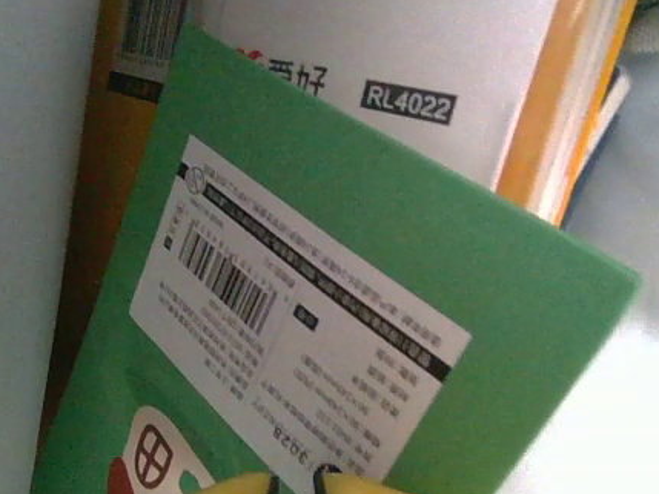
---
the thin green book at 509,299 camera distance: 8 centimetres
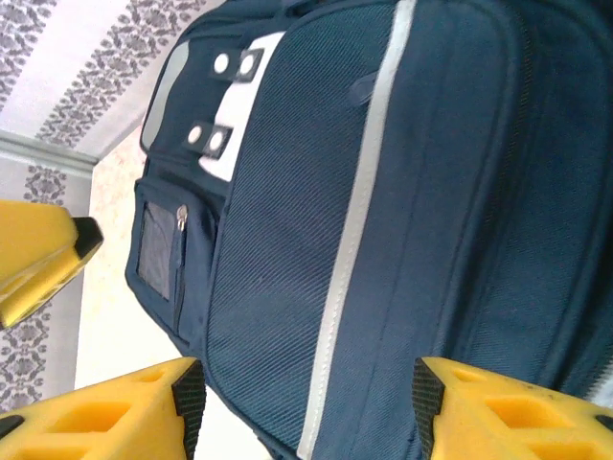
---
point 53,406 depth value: 7 centimetres
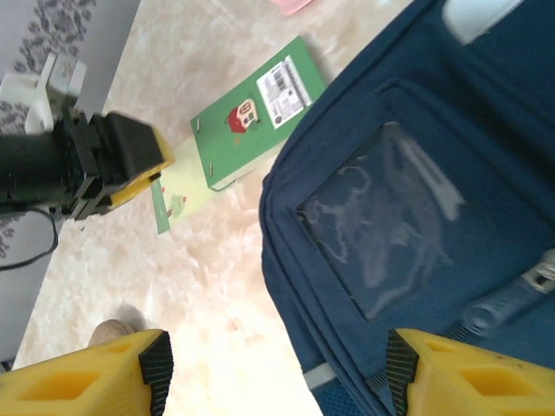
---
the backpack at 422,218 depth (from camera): 17 centimetres
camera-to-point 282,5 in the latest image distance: 35 centimetres
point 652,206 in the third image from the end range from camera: 15 centimetres
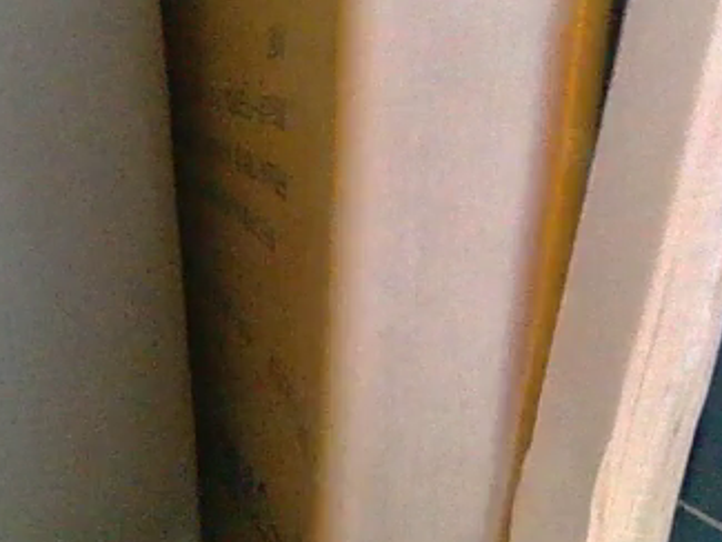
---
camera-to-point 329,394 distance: 7 centimetres
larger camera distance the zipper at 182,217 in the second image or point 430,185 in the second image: The zipper at 182,217 in the second image
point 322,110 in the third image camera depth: 23 centimetres
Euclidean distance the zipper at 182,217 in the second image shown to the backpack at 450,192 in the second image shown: 21 centimetres
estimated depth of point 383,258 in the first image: 9 centimetres
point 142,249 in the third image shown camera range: 42 centimetres
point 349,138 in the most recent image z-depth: 7 centimetres
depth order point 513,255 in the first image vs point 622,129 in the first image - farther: Point 622,129 in the first image
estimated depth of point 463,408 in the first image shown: 8 centimetres
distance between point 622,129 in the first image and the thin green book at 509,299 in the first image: 10 centimetres
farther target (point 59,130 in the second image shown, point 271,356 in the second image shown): Point 59,130 in the second image shown
